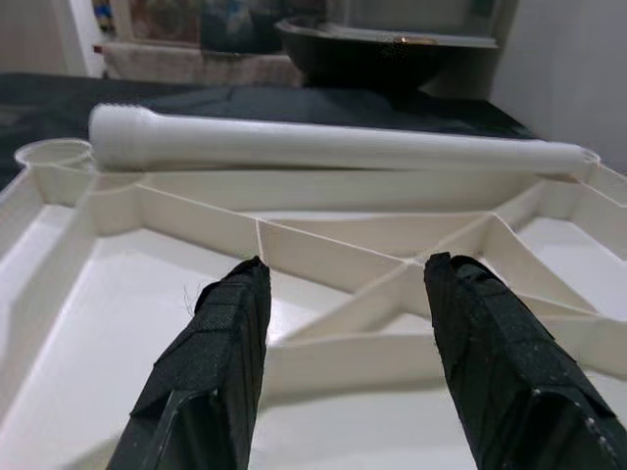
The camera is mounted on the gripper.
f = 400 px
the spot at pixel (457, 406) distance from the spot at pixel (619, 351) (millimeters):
150
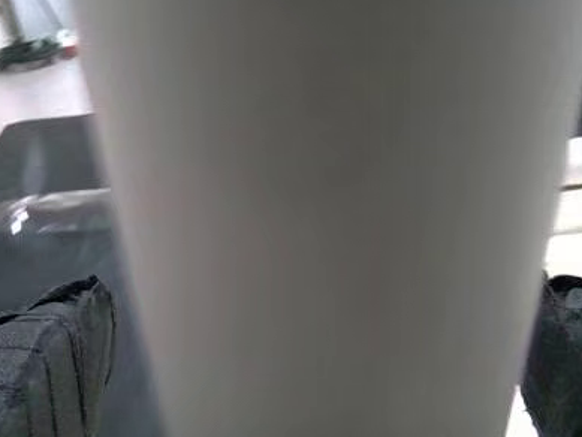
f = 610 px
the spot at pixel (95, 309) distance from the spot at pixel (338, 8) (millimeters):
59
